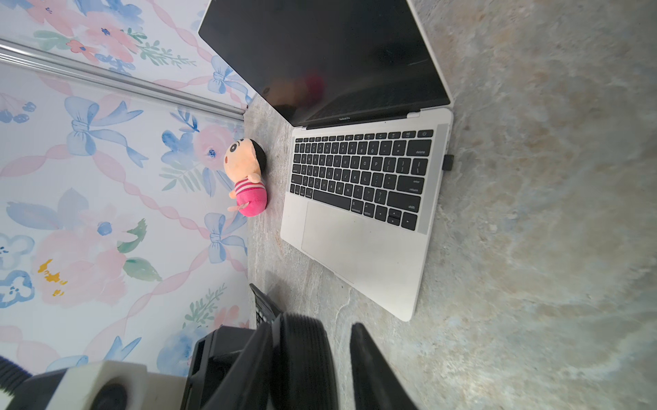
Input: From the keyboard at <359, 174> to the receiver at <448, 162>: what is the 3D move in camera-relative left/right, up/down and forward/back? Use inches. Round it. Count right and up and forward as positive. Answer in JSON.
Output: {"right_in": 3, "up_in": 0, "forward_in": -4}
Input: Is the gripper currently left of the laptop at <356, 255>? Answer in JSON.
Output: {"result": true}
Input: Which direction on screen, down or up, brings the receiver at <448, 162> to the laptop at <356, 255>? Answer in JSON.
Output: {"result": "down"}
